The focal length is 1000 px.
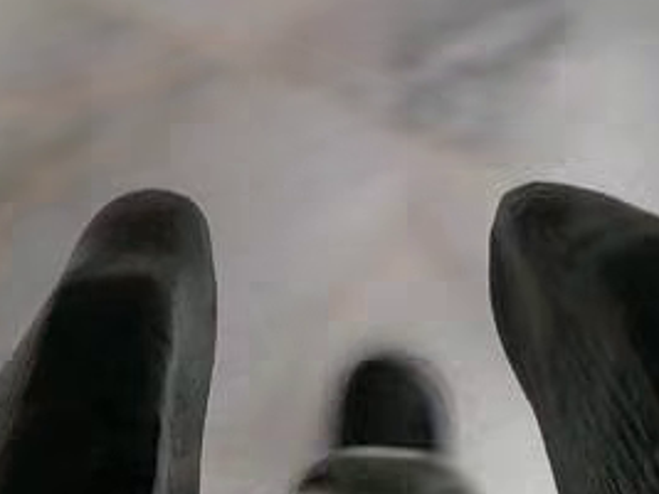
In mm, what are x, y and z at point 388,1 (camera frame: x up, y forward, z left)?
(172, 692, -41)

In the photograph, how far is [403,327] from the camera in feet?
2.175

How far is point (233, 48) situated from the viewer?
0.692 m

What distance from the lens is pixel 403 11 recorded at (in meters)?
0.691

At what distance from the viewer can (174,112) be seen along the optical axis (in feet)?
2.249

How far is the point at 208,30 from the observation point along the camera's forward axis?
2.290 ft

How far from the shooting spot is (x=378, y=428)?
2.059 feet

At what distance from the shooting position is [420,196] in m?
0.672

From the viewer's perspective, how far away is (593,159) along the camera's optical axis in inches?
26.68

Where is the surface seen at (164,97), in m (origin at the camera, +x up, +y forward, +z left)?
(0.104, 0.689, 0.116)

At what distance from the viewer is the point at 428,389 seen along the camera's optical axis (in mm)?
658
